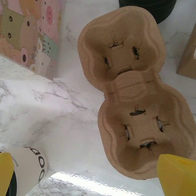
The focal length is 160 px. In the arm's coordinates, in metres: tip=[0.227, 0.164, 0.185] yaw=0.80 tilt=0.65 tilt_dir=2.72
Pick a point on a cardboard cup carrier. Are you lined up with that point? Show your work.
Cardboard cup carrier: at (137, 94)
Where the gripper would land if it went straight down: (107, 144)
Gap right in the image ≈ 0.037 m
Gap up in the image ≈ 0.060 m
Image right, in the arm's axes = (cos(yaw), sin(yaw)) = (cos(0.80), sin(0.80)) = (0.697, 0.717)
Image up, in the arm's axes = (-sin(yaw), cos(yaw)) = (-0.717, 0.697)
Move = gap right × image right + gap up × image up = 0.037 × (0.697, 0.717) + 0.060 × (-0.717, 0.697) = (-0.017, 0.068) m
Target = tip + move = (0.227, 0.164) + (-0.017, 0.068) = (0.210, 0.232) m
Length of the move = √((-0.017)² + 0.068²) = 0.070 m
Lined up (within 0.02 m)? 0.070 ≥ 0.02, so no
